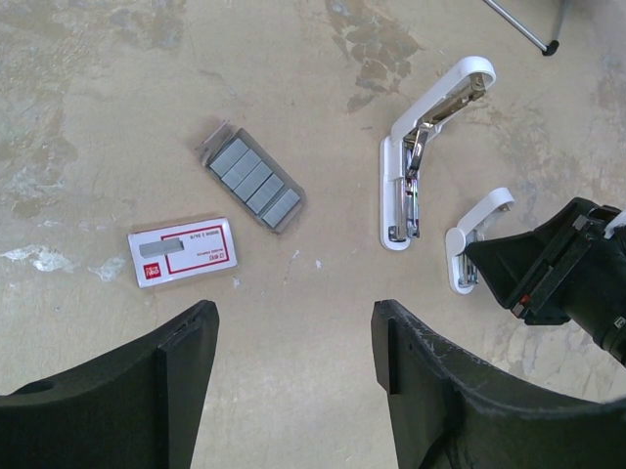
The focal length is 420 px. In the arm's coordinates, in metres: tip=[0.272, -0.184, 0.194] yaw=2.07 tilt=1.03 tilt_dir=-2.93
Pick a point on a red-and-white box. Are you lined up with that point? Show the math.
Red-and-white box: pixel (182, 251)
Spot straight below the gripper: (202, 301)
Error right in the image ≈ -0.019 m
Error up in the image ≈ 0.034 m
Image right, in the arm's axes = (cos(yaw), sin(yaw)) = (cos(2.07), sin(2.07)) = (-0.479, 0.878)
Image up, in the arm's axes = (-sin(yaw), cos(yaw)) = (-0.878, -0.479)
Move = error right * image right + error up * image up = -0.019 * (-0.479, 0.878) + 0.034 * (-0.878, -0.479) = (-0.021, -0.033) m
New position = tip + move = (0.272, -0.184) + (-0.021, -0.033) = (0.251, -0.217) m
Distance to move = sqrt((-0.021)^2 + (-0.033)^2) = 0.039 m
Lined up (within 0.02 m)? 0.039 >= 0.02, so no
